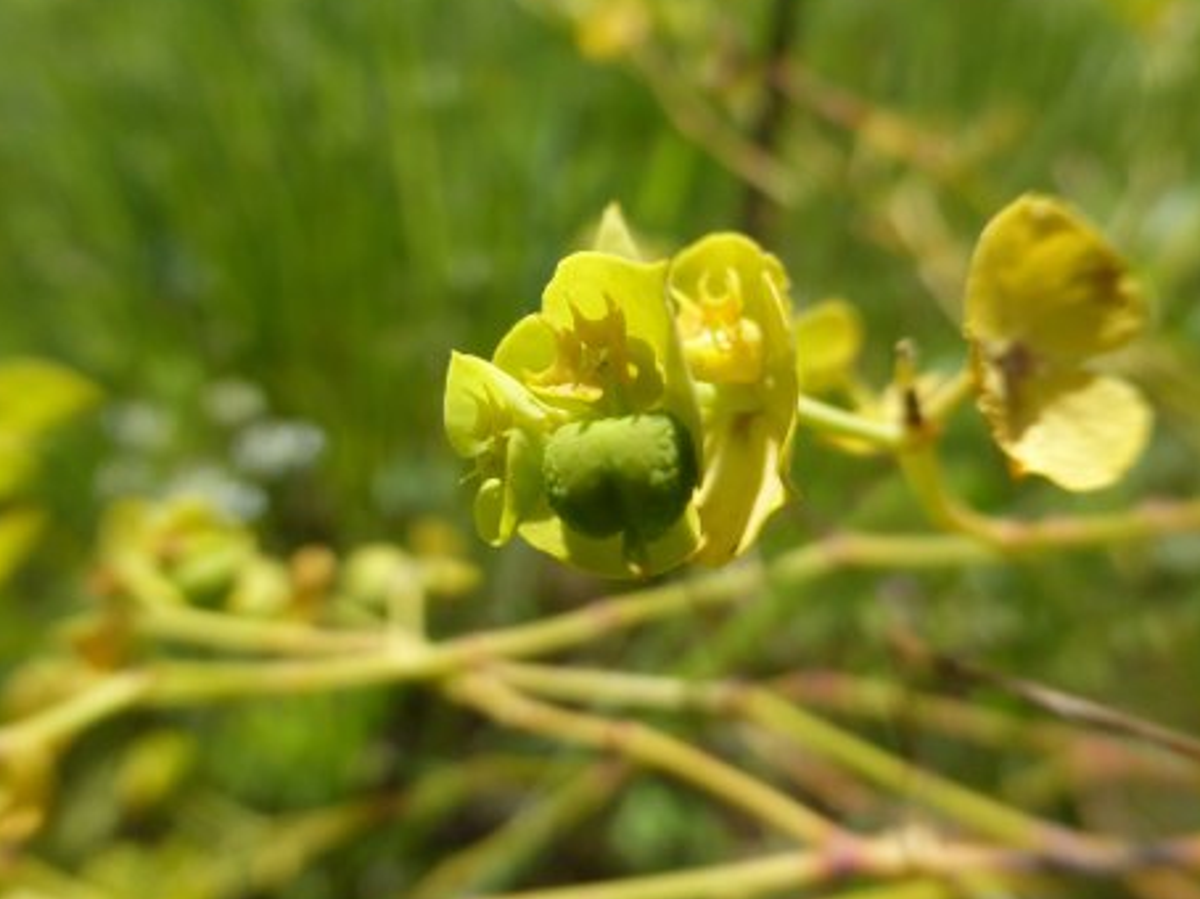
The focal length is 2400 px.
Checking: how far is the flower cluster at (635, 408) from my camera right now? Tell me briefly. About 7.1cm.
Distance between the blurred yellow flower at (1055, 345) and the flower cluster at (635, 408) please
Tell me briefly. Just about 1.8cm.
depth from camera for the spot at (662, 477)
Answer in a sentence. The camera is 6.8cm from the spot at (662, 477).
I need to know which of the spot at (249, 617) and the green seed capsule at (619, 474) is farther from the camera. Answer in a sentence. That would be the spot at (249, 617).
